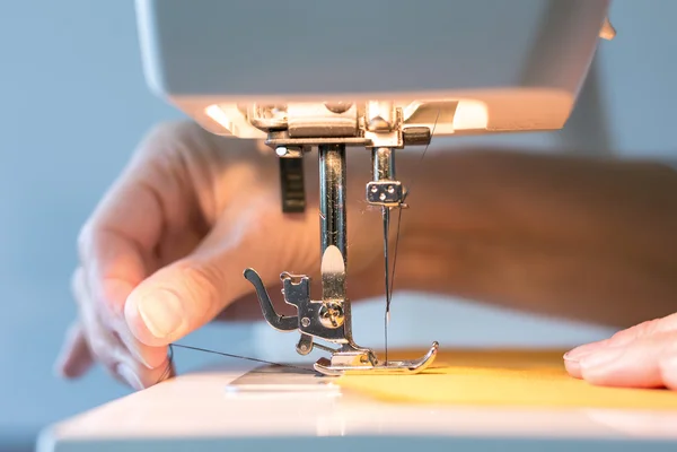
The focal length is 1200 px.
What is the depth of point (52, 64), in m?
0.321
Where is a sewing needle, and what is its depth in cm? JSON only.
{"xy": [387, 272], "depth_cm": 22.5}
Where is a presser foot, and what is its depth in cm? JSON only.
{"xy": [330, 329], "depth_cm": 21.8}
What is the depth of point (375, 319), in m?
0.309
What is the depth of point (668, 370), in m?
0.201
